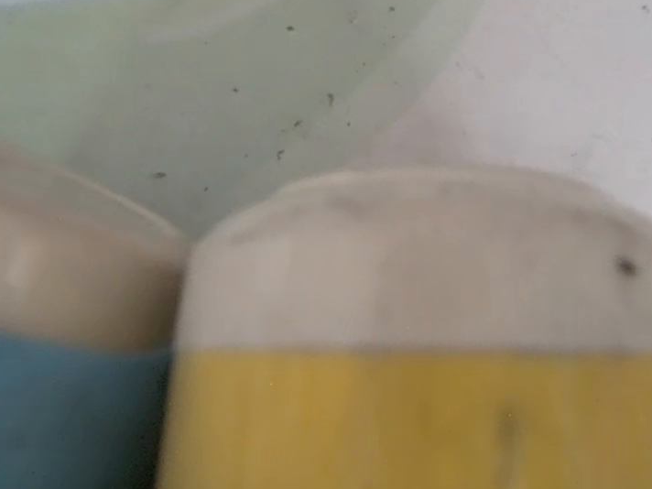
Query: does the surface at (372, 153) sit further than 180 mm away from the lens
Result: No
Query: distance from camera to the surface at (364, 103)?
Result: 13.0 cm
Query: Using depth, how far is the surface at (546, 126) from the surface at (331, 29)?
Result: 5.1 cm
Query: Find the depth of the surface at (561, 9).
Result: 12.5 cm
